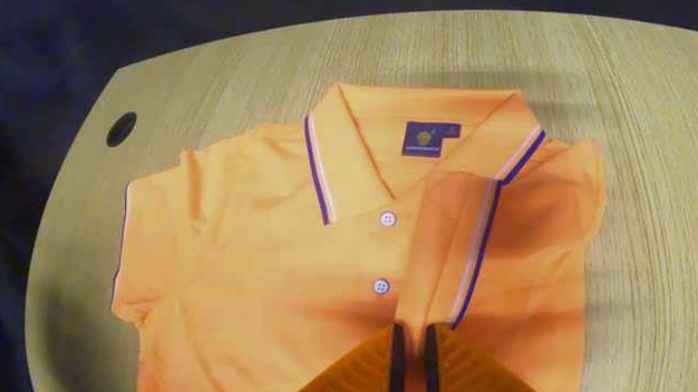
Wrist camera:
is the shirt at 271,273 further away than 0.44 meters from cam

no

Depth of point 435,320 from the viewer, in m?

0.154 meters

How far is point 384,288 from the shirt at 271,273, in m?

0.079 meters

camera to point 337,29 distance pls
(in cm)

35.3 centimeters

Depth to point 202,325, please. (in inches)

9.4 inches

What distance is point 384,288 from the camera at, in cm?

21.1 centimeters

